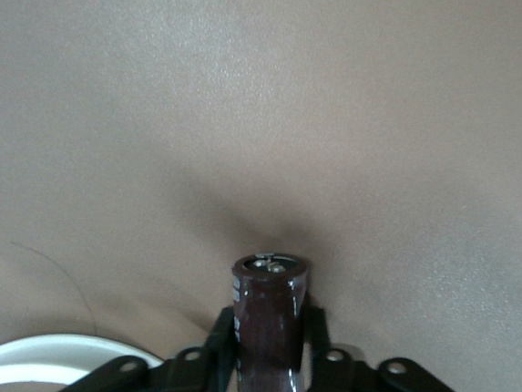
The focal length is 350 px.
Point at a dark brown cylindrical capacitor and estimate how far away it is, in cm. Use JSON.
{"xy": [270, 299], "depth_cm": 12.5}
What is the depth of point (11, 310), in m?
0.16
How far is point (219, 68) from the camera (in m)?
0.14
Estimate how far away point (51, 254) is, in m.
0.16
